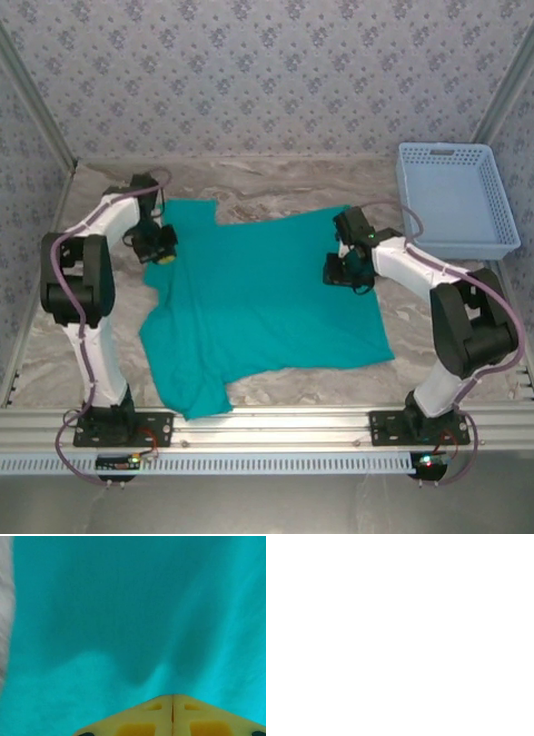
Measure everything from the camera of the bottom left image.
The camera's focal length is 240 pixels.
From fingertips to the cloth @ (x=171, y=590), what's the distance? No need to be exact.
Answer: The cloth @ (x=171, y=590) is 5 cm away.
